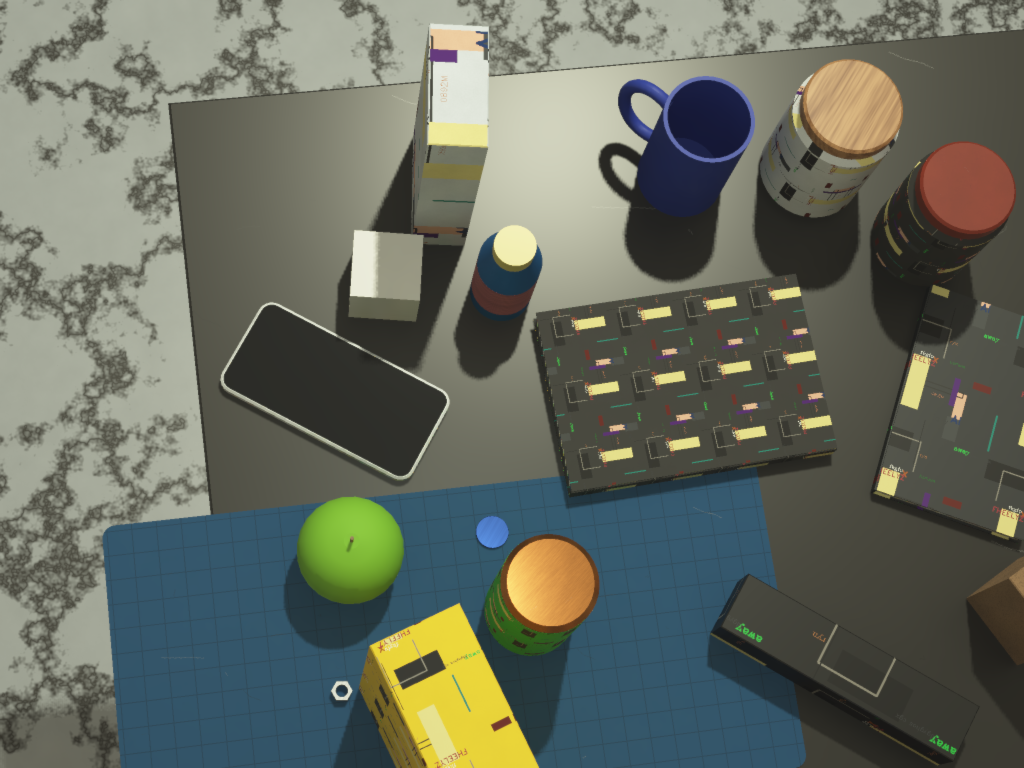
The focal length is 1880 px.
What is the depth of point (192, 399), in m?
2.31
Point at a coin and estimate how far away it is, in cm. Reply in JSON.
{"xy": [492, 532], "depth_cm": 136.5}
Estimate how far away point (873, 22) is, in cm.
254.5
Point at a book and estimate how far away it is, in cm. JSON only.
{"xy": [960, 417], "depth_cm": 141.8}
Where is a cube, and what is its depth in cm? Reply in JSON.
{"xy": [386, 275], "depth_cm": 135.9}
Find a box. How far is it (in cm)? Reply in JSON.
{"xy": [845, 670], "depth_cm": 132.9}
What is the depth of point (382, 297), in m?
1.35
